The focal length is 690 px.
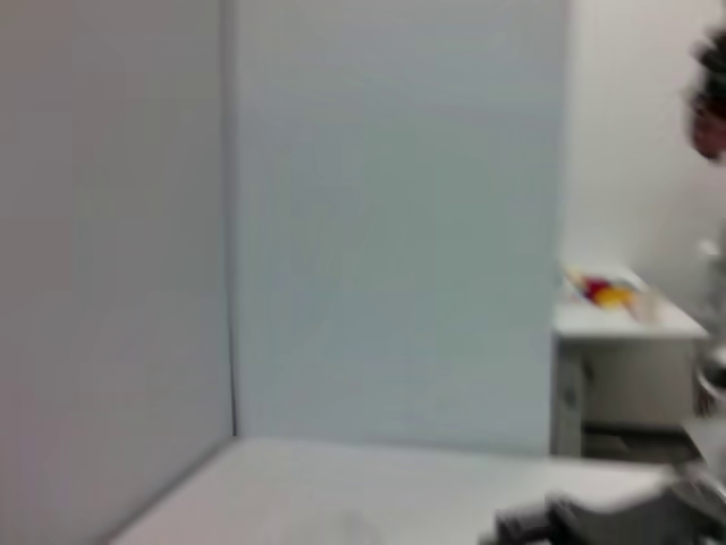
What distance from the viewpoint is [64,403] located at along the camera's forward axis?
0.61 metres

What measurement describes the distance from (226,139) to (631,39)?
154.3 cm

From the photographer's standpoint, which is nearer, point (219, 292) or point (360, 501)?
point (360, 501)

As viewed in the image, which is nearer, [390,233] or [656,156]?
[390,233]

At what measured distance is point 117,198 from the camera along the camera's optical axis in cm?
67.6

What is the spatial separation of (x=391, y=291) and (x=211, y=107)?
321mm

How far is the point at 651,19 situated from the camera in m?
1.97

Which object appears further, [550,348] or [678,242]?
[678,242]

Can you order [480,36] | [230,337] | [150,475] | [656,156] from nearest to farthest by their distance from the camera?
1. [150,475]
2. [480,36]
3. [230,337]
4. [656,156]

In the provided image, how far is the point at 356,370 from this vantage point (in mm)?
894

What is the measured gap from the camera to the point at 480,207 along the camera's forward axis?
2.760ft

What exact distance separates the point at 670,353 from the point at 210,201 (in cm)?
148.4

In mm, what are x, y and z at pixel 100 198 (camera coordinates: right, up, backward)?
(-238, 72, -651)

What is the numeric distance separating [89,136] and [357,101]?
1.103 ft

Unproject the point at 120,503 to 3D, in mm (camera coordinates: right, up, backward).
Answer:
(-236, -230, -703)

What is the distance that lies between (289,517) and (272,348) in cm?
24.5

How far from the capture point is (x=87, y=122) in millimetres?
632

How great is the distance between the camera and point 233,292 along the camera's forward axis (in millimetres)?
922

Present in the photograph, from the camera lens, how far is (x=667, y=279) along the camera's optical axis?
6.862 ft

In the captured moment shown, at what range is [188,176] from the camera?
81.1cm

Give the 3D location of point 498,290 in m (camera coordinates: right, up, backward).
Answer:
(0.177, -0.018, -0.854)

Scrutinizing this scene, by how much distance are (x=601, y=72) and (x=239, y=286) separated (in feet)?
5.02

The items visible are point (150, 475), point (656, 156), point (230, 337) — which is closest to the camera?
point (150, 475)
